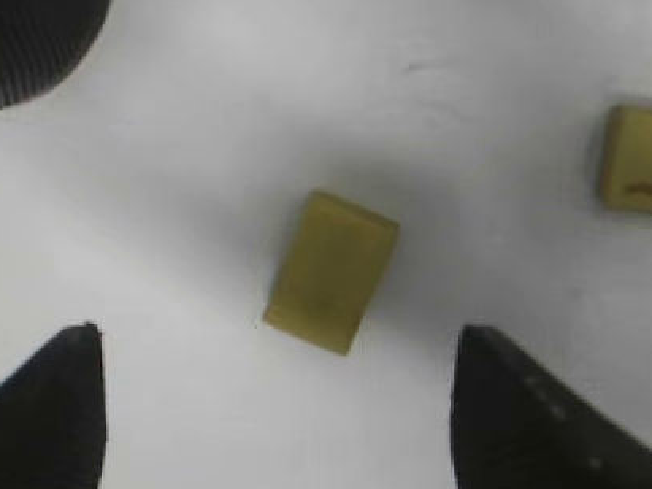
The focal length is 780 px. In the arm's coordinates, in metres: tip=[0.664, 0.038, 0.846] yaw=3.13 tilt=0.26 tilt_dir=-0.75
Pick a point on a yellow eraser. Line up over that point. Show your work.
Yellow eraser: pixel (332, 272)
Where the gripper would land: (325, 265)
Error right in the picture ≈ 0.002 m
Error up in the picture ≈ -0.001 m
Picture right, in the arm's axes = (cos(yaw), sin(yaw)) = (cos(3.13), sin(3.13)) = (-1.000, 0.012)
Picture up, in the arm's axes = (-sin(yaw), cos(yaw)) = (-0.012, -1.000)
Move = error right · picture right + error up · picture up = 0.002 · (-1.000, 0.012) + (-0.001) · (-0.012, -1.000) = (-0.002, 0.001) m
New position = tip + move = (0.664, 0.038) + (-0.002, 0.001) = (0.662, 0.039) m
Length of the move = √((-0.002)² + 0.001²) = 0.002 m
Lined up before the move (within 0.02 m)? 0.002 < 0.02, so yes
